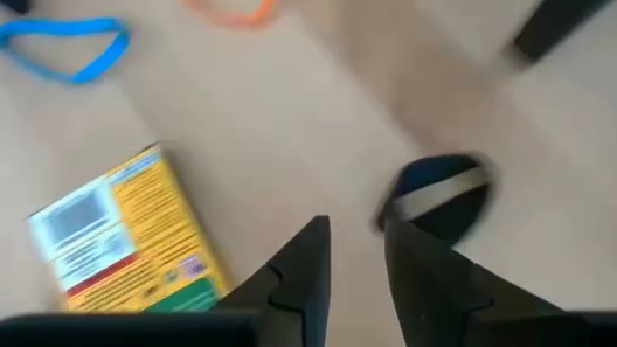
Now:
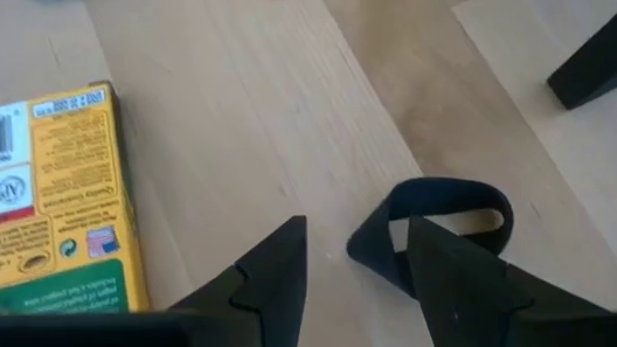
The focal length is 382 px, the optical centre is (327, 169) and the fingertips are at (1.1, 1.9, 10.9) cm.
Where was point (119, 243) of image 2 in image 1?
[205, 264]
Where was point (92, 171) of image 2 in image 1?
[169, 215]
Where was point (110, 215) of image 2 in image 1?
[192, 245]
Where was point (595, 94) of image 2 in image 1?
[554, 43]
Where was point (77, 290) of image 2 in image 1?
[187, 304]
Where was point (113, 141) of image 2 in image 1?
[178, 188]
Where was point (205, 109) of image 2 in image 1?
[236, 141]
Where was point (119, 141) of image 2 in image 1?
[181, 187]
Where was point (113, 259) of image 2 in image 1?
[204, 277]
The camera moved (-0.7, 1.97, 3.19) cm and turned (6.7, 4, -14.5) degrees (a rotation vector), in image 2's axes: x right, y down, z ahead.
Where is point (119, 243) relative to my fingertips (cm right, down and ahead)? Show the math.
Match in image 1: (205, 264)
Lens distortion: small
With the camera's turn undone = (205, 264) rotated by (-6.7, -4, 14.5) degrees = (143, 276)
Shift in y = 276 − 243 = 33 px
Pixels from centre = 276 − 169 = 107 px
Depth = (focal length × move down − pixels from centre × move ahead) ÷ shift = (382 × 1.97 − 107 × 3.19) ÷ 33 = (752.54 − 341.33) ÷ 33 = 411.21 ÷ 33 = 12.5 cm
Right of the camera = (x − centre x) × depth ÷ focal length = (119 − 327) × 12.5 ÷ 382 = -6.8 cm
Down from the camera = (y − centre y) × depth ÷ focal length = (243 − 169) × 12.5 ÷ 382 = 2.4 cm
From the fingertips = (right, down, depth) − fingertips = (-6.8, 2.4, 12.5) − (1.1, 1.9, 10.9) = (-7.9, 0.5, 1.6) cm
Is that point where the fingertips would close? no
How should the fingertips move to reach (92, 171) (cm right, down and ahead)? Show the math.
Match in image 1: (169, 215)
Lens distortion: small
With the camera's turn undone = (169, 215) rotated by (-6.7, -4, 14.5) degrees = (122, 216)
Shift in y = 216 − 171 = 45 px
Pixels from centre = 216 − 169 = 47 px
Depth = (focal length × move down − pixels from centre × move ahead) ÷ shift = (382 × 1.97 − 47 × 3.19) ÷ 45 = (752.54 − 149.93) ÷ 45 = 602.61 ÷ 45 = 13.4 cm
Right of the camera = (x − centre x) × depth ÷ focal length = (92 − 327) × 13.4 ÷ 382 = -8.2 cm
Down from the camera = (y − centre y) × depth ÷ focal length = (171 − 169) × 13.4 ÷ 382 = 0.1 cm
From the fingertips = (right, down, depth) − fingertips = (-8.2, 0.1, 13.4) − (1.1, 1.9, 10.9) = (-9.3, -1.8, 2.5) cm
Is that point where the fingertips would close? no
